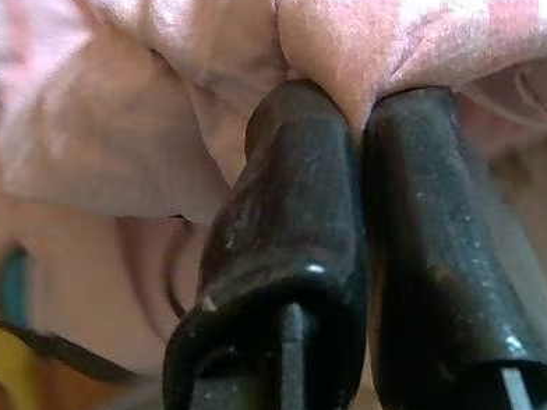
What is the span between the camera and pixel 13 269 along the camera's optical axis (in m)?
0.23

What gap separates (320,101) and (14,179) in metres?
0.19

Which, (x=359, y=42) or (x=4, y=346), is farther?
(x=4, y=346)

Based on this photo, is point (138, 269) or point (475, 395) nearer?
point (475, 395)

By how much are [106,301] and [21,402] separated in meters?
0.05

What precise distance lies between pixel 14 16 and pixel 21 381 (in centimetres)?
15.5

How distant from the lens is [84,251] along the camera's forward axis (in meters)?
0.23

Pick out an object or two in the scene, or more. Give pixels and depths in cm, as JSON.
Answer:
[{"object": "pink quilt", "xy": [408, 14], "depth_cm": 7.7}]

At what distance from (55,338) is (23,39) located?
128 millimetres

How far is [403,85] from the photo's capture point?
0.07m

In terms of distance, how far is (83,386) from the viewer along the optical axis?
243 mm

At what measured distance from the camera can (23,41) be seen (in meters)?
0.25

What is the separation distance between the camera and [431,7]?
0.08m

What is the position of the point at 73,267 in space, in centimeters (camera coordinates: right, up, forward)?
(-7.9, -2.4, 23.1)

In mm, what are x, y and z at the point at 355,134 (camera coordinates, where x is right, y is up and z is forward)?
(10, 9, 69)

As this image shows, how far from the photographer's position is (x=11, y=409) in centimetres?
23.8

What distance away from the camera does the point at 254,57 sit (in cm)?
10.1

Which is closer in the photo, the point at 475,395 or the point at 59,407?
the point at 475,395
